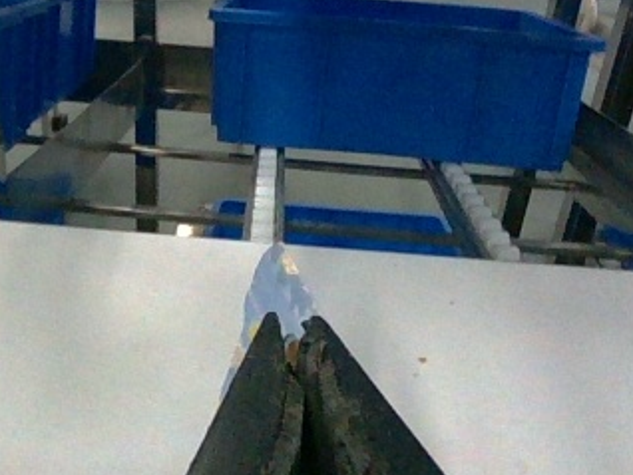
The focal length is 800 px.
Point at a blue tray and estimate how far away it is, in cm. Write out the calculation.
Location: (317, 72)
Endpoints: (213, 63), (580, 94)
Apparent span = sqrt((580 - 213)^2 + (94 - 63)^2) = 368 px
Actual span: about 44.3 cm
Depth = focal length * actual span / apparent span = 800 * 44.3 / 368 = 96.3 cm
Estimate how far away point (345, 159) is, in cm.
112.3
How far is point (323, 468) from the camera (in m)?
0.081
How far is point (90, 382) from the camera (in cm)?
47.6
